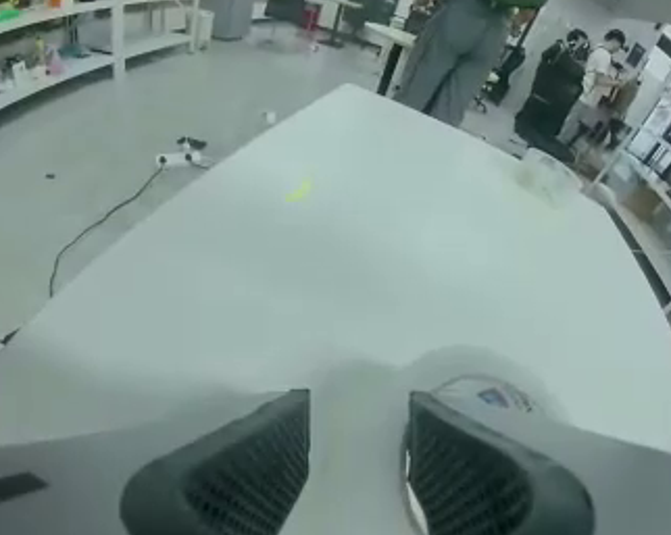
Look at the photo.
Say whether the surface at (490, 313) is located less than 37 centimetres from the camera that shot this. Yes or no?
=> Yes.
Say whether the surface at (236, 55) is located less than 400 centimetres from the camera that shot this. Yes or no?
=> Yes.
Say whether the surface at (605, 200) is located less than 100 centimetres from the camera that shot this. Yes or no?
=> No.
